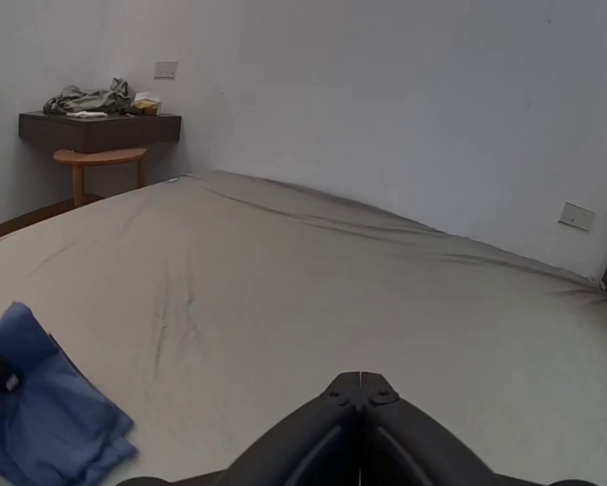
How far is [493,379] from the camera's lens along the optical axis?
1.612 ft

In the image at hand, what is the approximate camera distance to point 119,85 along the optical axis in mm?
1541

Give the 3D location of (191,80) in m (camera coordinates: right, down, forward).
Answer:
(-0.631, -0.852, 1.495)

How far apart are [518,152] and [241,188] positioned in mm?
1174

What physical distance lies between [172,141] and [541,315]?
1827 mm

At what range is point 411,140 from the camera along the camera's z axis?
3.945 feet

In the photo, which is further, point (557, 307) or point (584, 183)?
point (584, 183)

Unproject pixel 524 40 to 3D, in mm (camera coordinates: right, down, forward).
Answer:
(844, -836, 876)

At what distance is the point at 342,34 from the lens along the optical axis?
115.8cm

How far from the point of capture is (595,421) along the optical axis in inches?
14.17

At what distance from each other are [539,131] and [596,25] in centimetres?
61.0

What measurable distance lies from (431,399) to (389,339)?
0.157 metres

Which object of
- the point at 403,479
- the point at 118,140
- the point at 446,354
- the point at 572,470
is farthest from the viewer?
the point at 118,140

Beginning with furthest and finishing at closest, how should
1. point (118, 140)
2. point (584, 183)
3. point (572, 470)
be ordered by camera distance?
point (118, 140)
point (584, 183)
point (572, 470)

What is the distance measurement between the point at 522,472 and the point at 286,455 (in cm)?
49.0

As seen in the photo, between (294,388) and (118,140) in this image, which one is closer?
(294,388)

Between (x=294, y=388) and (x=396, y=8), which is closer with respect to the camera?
(x=294, y=388)

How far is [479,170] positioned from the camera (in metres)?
1.129

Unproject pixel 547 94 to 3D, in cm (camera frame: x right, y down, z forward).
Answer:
(95.7, -61.8, 91.1)

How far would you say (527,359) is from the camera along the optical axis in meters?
0.544

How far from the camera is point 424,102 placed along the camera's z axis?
113.0 cm

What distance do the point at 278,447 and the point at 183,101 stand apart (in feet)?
5.955

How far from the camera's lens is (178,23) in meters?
1.410
